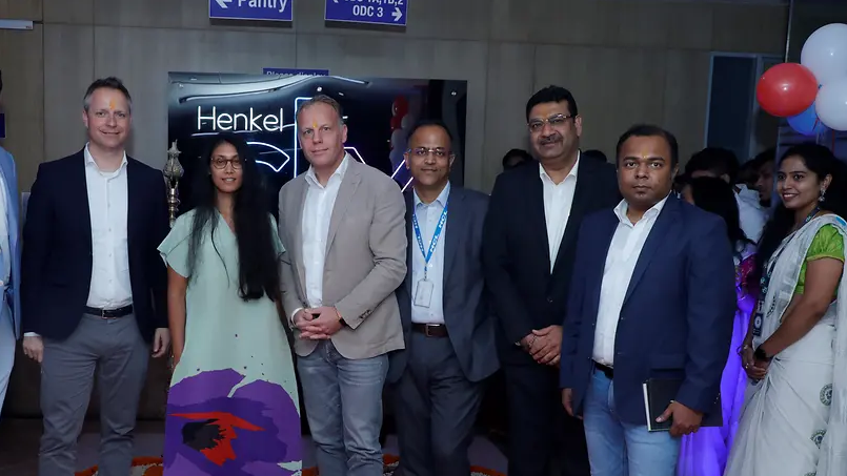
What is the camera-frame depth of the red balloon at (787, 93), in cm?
353.5
